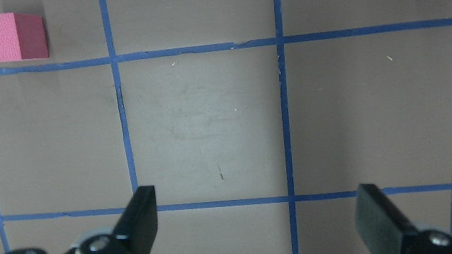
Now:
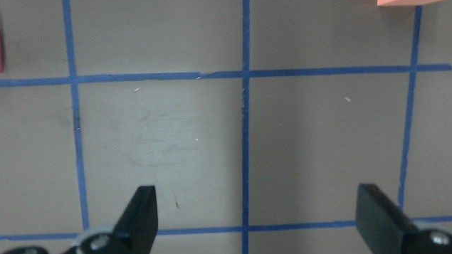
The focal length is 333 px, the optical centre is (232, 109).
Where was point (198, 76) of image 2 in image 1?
[232, 46]
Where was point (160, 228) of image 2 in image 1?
[206, 200]
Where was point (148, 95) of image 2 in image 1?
[185, 69]
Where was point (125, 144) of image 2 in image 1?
[167, 119]
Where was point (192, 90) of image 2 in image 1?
[228, 61]
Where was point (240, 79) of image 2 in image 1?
[275, 46]
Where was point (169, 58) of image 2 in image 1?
[203, 30]
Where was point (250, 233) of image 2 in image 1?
[297, 202]
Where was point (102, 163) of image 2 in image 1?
[146, 139]
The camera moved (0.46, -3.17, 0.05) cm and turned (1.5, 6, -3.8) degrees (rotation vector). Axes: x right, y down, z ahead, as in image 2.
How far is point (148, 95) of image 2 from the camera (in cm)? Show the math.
Same point in image 1: (185, 69)
Lens distortion: small
With the camera's turn undone = (185, 69) rotated by (-1.5, -6, 3.8) degrees = (152, 73)
Disparity in y = 73 − 95 = -22 px
Pixels from centre = 73 − 109 = -36 px
Depth = (focal length × move down − pixels from centre × move ahead) ÷ disparity = (333 × (-3.17) − (-36) × 0.05) ÷ (-22) = (-1055.61 − (-1.8)) ÷ (-22) = -1053.81 ÷ (-22) = 47.9 cm
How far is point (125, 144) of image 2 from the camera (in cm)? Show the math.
Same point in image 1: (167, 119)
Lens distortion: small
With the camera's turn undone = (167, 119) rotated by (-1.5, -6, 3.8) degrees = (129, 122)
Disparity in y = 122 − 144 = -22 px
Pixels from centre = 122 − 109 = 13 px
Depth = (focal length × move down − pixels from centre × move ahead) ÷ disparity = (333 × (-3.17) − 13 × 0.05) ÷ (-22) = (-1055.61 − 0.65) ÷ (-22) = -1056.26 ÷ (-22) = 48.0 cm
